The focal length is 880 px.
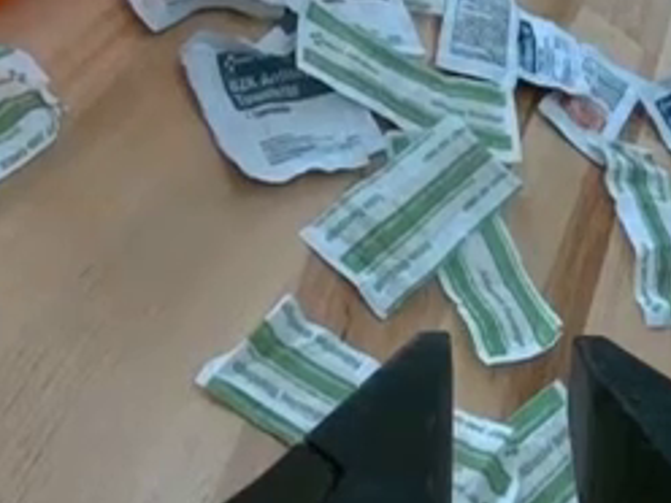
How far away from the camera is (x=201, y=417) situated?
0.689ft

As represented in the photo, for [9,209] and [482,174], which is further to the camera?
[482,174]

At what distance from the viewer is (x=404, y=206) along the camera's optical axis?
0.883ft

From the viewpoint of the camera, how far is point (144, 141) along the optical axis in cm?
24.7

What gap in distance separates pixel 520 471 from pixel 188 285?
101mm

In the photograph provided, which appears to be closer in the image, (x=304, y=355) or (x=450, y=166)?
(x=304, y=355)

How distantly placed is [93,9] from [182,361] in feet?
0.376

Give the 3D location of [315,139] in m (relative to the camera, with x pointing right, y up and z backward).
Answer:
(-0.005, 0.034, -0.270)

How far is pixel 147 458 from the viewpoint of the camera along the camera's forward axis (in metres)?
0.200

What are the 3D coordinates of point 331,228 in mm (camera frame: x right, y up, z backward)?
(0, 7, -255)

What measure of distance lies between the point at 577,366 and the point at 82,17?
0.692 ft

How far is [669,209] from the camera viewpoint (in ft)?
1.054

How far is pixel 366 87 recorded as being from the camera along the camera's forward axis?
0.287m

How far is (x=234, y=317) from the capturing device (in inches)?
8.97

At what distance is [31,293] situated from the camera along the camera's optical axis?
211 mm

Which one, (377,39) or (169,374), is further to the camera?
(377,39)

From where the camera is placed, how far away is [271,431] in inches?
8.44

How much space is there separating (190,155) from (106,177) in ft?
0.081

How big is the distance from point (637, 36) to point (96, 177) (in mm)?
266

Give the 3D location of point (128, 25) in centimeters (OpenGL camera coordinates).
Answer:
(-6.1, 6.7, -26.7)

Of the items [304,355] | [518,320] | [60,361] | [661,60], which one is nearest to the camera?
[60,361]

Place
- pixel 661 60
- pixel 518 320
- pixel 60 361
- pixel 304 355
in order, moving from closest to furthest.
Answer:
pixel 60 361
pixel 304 355
pixel 518 320
pixel 661 60

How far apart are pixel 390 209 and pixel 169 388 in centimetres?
9.1
